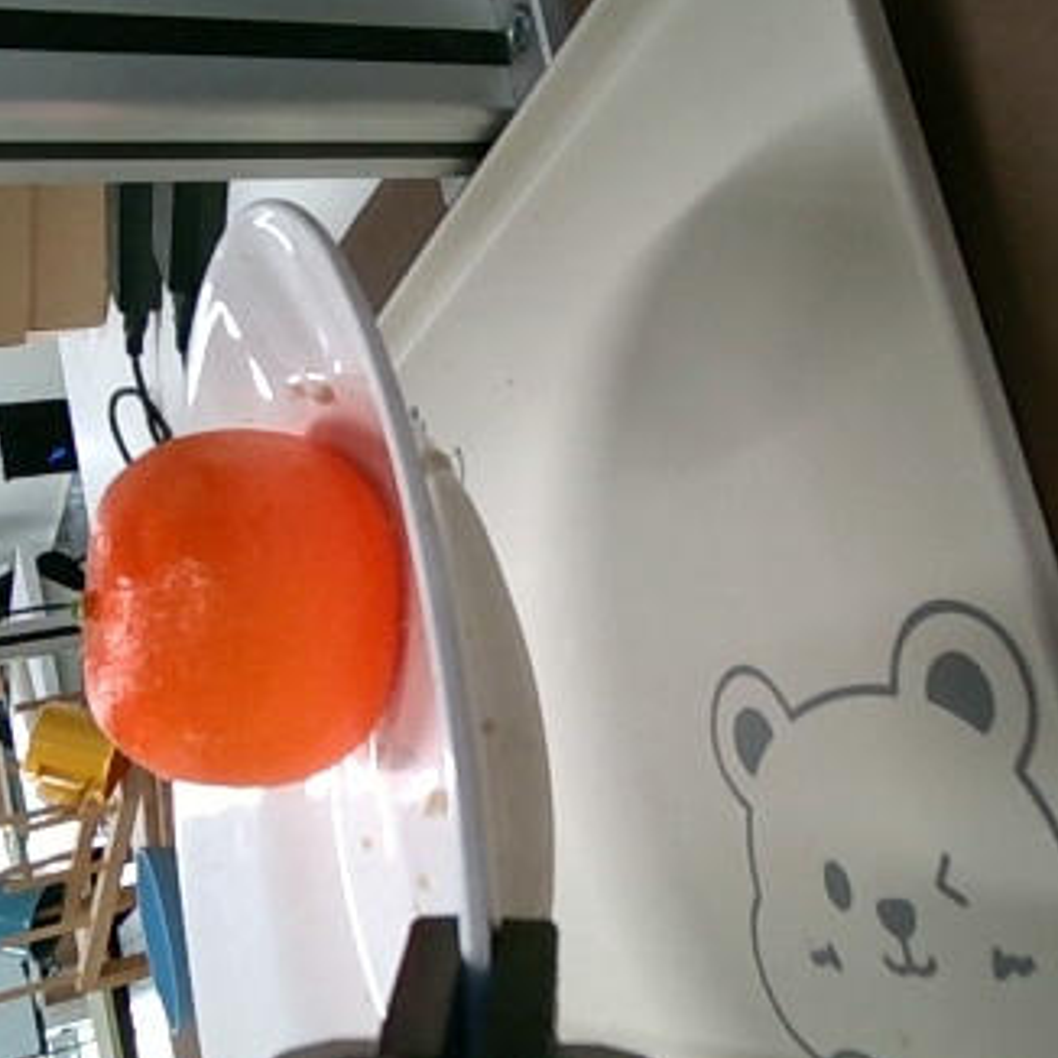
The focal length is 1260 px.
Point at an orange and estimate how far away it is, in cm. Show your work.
Location: (245, 550)
Endpoints: (243, 430), (243, 783)
Apparent size = 783 - 430 = 353 px
Real size: about 6.4 cm
Distance from the camera = focal length * real size / apparent size = 1260 * 6.4 / 353 = 22.8 cm
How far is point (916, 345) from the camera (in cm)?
22.9
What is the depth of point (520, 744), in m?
0.190
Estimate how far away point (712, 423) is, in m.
0.290
